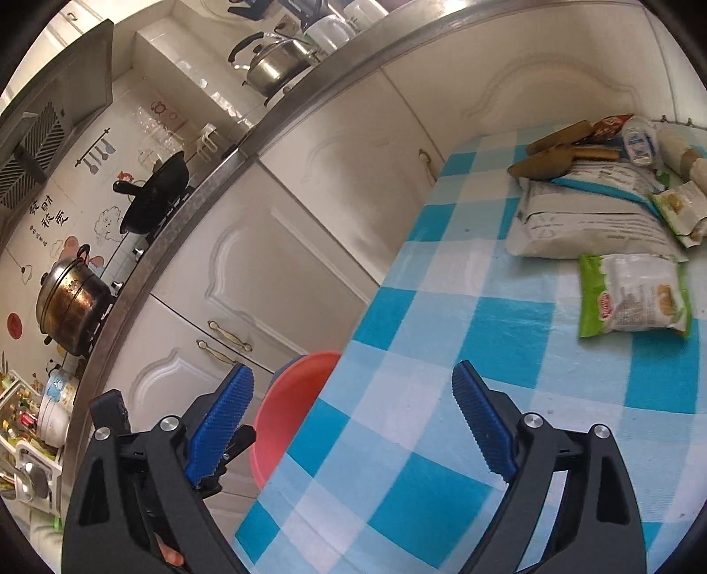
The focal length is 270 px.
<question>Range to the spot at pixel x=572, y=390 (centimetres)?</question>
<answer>About 10.3 centimetres</answer>
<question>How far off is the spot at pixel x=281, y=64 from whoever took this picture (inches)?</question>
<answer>About 21.3 inches</answer>
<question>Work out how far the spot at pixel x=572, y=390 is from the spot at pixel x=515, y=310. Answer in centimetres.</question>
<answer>About 6.8 centimetres</answer>
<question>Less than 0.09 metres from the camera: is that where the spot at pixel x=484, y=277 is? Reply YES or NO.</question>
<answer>NO</answer>
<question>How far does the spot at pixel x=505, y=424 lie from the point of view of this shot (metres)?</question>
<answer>About 0.068 metres</answer>
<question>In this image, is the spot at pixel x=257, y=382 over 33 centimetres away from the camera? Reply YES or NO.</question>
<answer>YES</answer>
